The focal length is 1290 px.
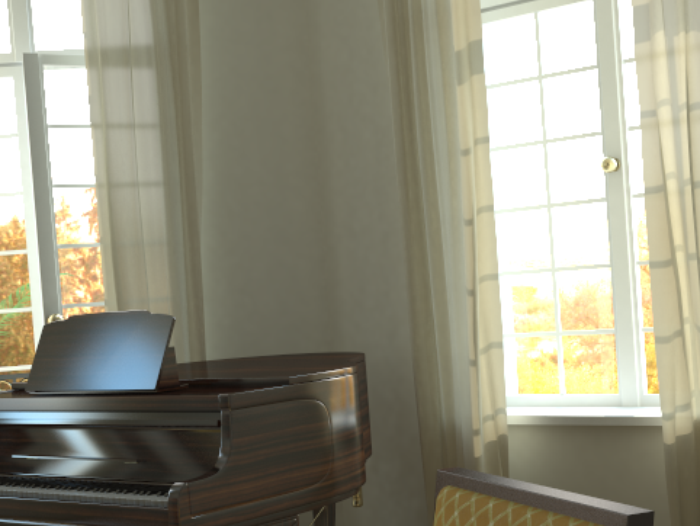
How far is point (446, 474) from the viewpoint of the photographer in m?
2.45

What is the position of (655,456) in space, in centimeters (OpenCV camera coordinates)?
(124, 79, 521)

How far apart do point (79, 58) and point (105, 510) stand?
2911mm

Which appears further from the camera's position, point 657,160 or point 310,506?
point 657,160

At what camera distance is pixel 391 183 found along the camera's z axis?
19.8ft

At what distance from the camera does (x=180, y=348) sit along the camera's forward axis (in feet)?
19.9

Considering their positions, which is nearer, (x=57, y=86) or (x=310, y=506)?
(x=310, y=506)

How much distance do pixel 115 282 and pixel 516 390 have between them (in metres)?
1.92

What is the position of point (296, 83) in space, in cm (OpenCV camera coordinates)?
(-26, -87, 631)

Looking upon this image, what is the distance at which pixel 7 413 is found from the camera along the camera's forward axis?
4.80m

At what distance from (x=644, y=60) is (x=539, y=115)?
91cm

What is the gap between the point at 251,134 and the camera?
628 cm

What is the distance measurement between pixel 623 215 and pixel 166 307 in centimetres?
214

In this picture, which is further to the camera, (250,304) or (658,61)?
(250,304)

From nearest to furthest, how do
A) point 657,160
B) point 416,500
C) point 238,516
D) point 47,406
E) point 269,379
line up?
point 238,516
point 269,379
point 47,406
point 657,160
point 416,500

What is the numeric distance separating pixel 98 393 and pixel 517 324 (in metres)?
2.23

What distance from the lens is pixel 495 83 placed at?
237 inches

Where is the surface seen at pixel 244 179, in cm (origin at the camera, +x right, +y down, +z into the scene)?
(-51, -40, 627)

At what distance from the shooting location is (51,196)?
620 centimetres

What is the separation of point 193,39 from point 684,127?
2365mm

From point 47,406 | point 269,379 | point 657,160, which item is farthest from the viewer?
point 657,160

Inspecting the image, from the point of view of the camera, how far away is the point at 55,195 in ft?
20.4

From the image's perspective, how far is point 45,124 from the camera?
620cm
